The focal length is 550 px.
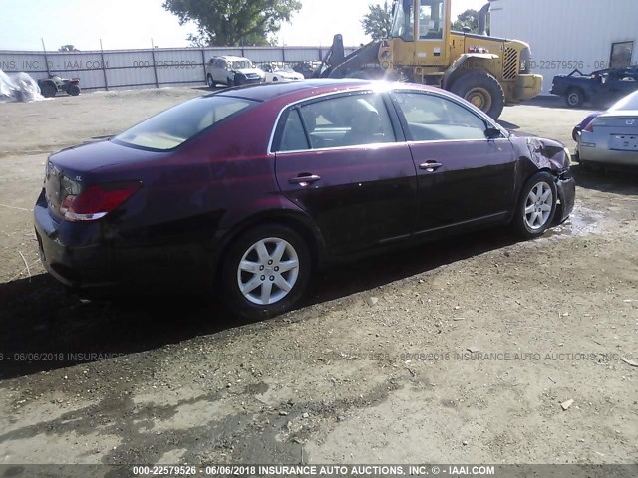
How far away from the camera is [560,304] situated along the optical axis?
4020mm

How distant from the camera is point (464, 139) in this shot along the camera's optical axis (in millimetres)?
4809

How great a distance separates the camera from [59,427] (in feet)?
9.00

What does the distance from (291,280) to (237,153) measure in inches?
38.7

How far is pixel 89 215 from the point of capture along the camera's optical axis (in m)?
3.28

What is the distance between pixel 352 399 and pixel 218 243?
133cm

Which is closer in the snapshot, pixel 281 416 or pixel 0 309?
pixel 281 416

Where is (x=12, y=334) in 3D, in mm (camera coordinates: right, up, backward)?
(-2051, -637, -3676)

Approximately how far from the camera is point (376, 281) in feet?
14.8

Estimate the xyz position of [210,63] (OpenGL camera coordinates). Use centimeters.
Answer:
(-662, 1077, -3362)

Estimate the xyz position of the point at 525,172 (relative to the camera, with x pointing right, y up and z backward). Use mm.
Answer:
(1966, 630, -5223)

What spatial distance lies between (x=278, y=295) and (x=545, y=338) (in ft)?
5.95

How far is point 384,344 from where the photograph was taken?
11.5ft

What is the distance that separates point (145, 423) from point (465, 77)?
13.2m

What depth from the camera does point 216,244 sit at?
356 cm

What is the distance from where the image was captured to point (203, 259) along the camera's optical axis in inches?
140

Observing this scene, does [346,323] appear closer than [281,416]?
No

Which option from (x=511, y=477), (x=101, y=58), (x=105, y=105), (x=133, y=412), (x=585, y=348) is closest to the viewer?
(x=511, y=477)

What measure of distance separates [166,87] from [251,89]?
111 feet

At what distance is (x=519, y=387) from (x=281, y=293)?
1.71 meters

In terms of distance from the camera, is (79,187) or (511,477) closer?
(511,477)

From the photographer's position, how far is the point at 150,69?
3569 cm

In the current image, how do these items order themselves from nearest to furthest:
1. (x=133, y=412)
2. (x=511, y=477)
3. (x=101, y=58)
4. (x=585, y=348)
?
(x=511, y=477) → (x=133, y=412) → (x=585, y=348) → (x=101, y=58)
